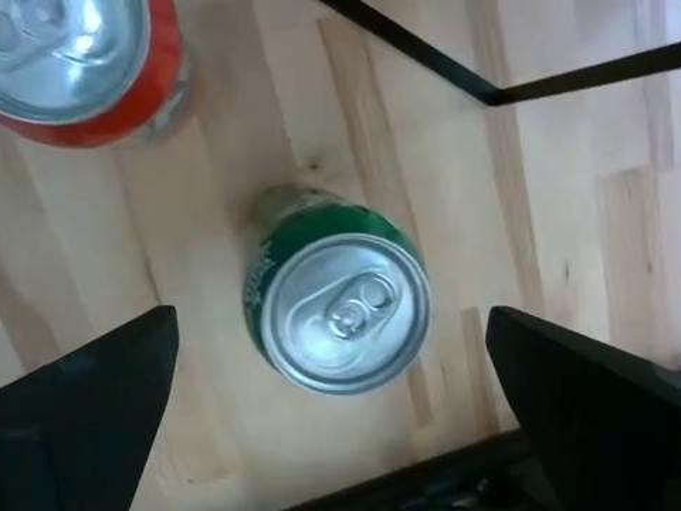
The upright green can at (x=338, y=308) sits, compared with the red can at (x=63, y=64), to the right in the photo.
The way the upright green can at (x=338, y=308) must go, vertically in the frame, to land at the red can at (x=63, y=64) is up.
